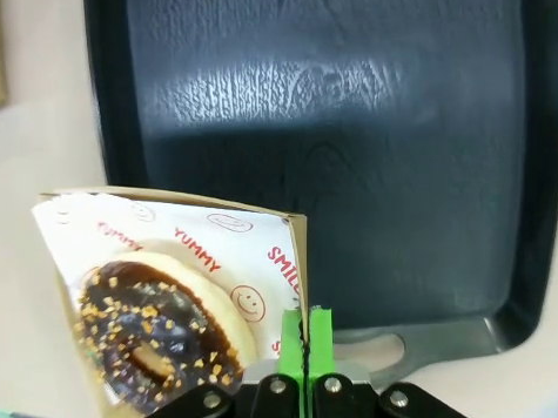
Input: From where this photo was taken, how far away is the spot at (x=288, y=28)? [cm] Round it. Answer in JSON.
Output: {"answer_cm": 24}
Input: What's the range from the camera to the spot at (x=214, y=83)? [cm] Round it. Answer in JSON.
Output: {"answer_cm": 25}
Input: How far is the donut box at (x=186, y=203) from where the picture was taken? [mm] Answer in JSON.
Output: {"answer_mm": 147}
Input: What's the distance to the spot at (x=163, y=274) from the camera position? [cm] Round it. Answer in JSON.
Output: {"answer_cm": 16}
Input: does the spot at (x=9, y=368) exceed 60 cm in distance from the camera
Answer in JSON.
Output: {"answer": false}
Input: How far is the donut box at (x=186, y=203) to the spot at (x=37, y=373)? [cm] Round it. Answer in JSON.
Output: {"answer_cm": 34}
